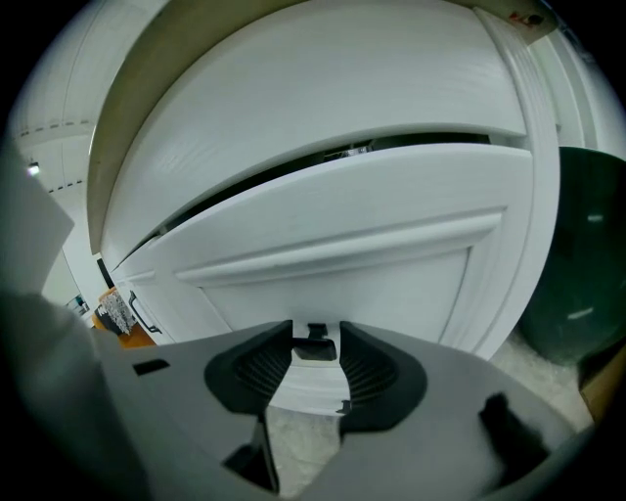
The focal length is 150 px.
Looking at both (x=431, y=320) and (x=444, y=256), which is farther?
(x=431, y=320)

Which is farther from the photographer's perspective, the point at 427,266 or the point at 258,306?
the point at 258,306

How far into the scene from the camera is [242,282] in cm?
10.8

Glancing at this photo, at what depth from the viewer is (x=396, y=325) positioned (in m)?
0.10

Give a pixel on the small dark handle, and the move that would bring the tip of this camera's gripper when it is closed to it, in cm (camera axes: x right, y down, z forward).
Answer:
(316, 351), offset (0.8, 2.7, -0.3)

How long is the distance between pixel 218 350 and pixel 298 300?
0.196 ft

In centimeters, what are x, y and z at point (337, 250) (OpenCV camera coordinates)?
(1.1, 0.0, 7.0)

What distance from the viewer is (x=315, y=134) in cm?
5.6

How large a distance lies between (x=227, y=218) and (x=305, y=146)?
6.2 centimetres

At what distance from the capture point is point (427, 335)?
93 millimetres

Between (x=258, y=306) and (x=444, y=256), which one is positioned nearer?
(x=444, y=256)

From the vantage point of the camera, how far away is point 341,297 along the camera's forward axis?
0.09 metres

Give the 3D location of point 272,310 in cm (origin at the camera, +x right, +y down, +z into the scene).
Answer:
(-3.4, 4.8, 11.0)

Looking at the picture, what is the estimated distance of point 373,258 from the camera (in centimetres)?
7.1

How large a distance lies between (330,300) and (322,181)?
68 millimetres

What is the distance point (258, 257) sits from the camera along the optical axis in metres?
0.10

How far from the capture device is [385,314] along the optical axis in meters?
0.10

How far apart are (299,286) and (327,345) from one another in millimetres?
53
